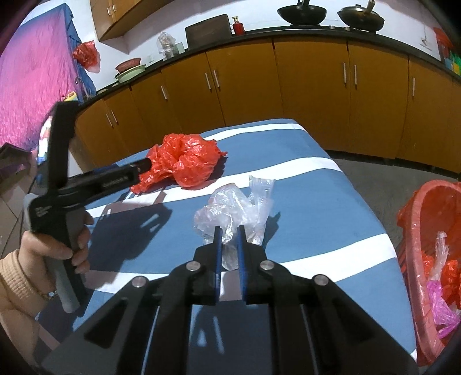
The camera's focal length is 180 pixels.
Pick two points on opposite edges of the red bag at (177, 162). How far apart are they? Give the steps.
Real size ≈ 7.3 cm
Edge pixels: (175, 133), (179, 186)
Size in the image = √((179 − 175)² + (186 − 133)²) = 53 px
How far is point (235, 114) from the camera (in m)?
1.01
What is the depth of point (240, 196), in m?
0.14
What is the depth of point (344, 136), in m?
0.82
